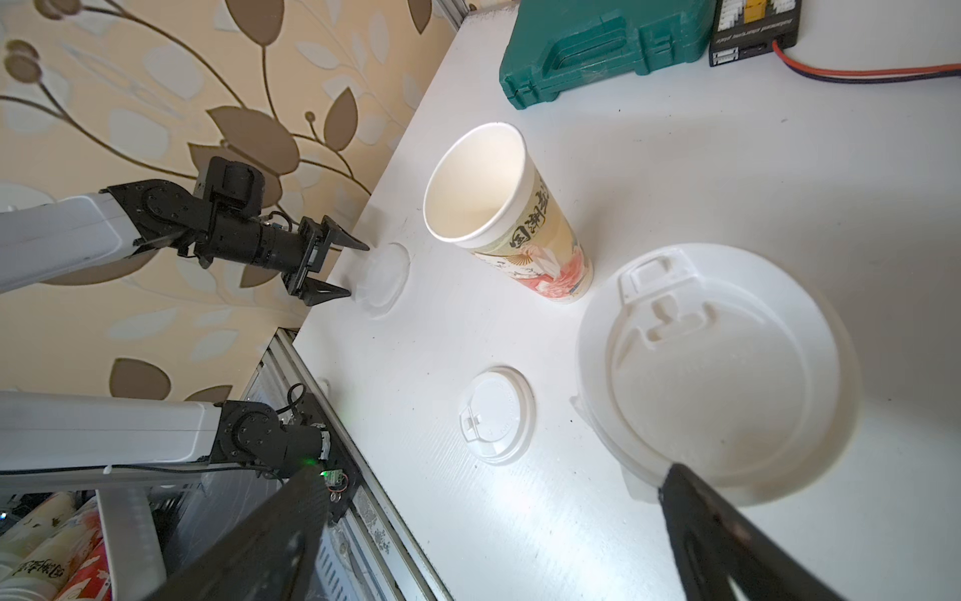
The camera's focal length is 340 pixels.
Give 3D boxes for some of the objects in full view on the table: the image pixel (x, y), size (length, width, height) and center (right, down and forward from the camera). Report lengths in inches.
- white plastic lid: [496, 413], [3.1, 3.0, 0.6], [0.7, 4.3, 13.7] in

